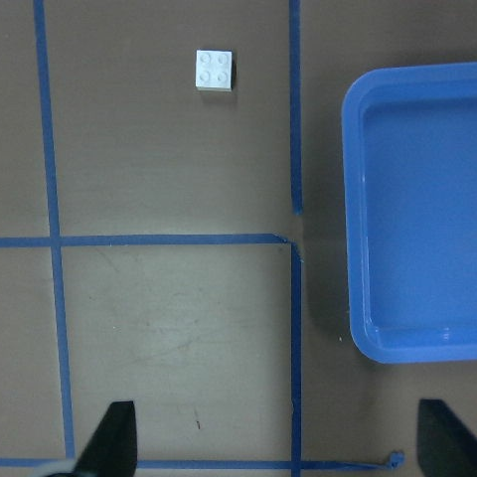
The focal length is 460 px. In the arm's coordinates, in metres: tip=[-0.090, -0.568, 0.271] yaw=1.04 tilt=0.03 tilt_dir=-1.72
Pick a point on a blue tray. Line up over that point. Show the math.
Blue tray: at (451, 144)
Spot straight below the gripper: (265, 265)
Error right in the image ≈ 0.169 m
Error up in the image ≈ 0.112 m
Image right, in the arm's axes = (cos(yaw), sin(yaw)) = (cos(1.04), sin(1.04)) = (0.506, 0.862)
Image up, in the arm's axes = (-sin(yaw), cos(yaw)) = (-0.862, 0.506)
Move = error right × image right + error up × image up = 0.169 × (0.506, 0.862) + 0.112 × (-0.862, 0.506) = (-0.011, 0.202) m
Target = tip + move = (-0.090, -0.568) + (-0.011, 0.202) = (-0.101, -0.366) m
Length of the move = √((-0.011)² + 0.202²) = 0.202 m
Lined up already (within 0.02 m)? 0.202 ≥ 0.02, so no
